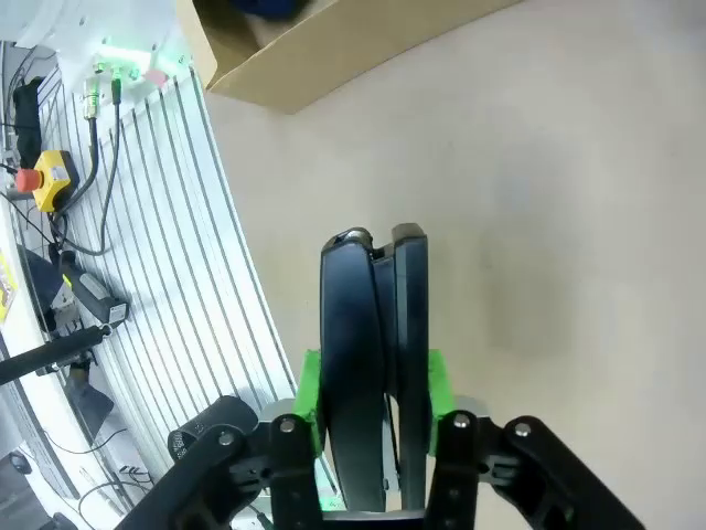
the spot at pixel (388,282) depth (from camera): 12cm.
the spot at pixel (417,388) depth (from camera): 12cm.
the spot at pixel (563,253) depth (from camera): 21cm.
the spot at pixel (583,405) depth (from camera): 21cm.
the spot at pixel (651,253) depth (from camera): 19cm.
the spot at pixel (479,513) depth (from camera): 25cm.
